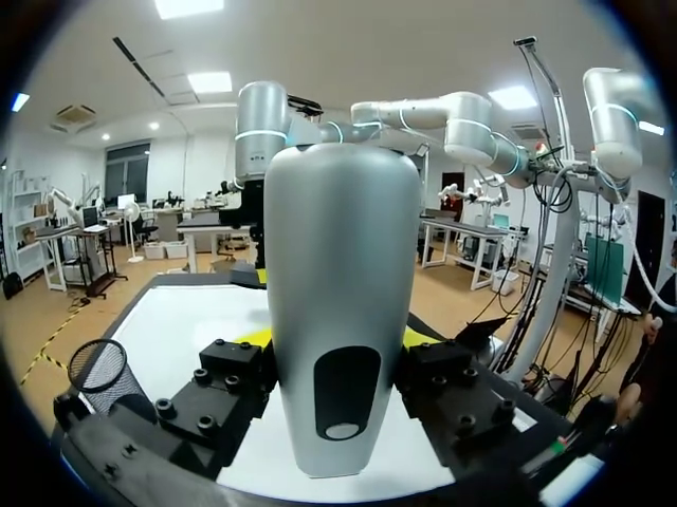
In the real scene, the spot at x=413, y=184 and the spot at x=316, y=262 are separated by 4 cm, point to point.
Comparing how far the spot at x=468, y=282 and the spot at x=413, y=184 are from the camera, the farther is the spot at x=468, y=282.
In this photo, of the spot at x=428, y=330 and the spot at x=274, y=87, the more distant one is the spot at x=428, y=330.
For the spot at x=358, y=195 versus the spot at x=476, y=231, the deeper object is the spot at x=476, y=231.
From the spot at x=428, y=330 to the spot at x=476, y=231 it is 265 cm.
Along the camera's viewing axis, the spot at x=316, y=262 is 6 cm out.
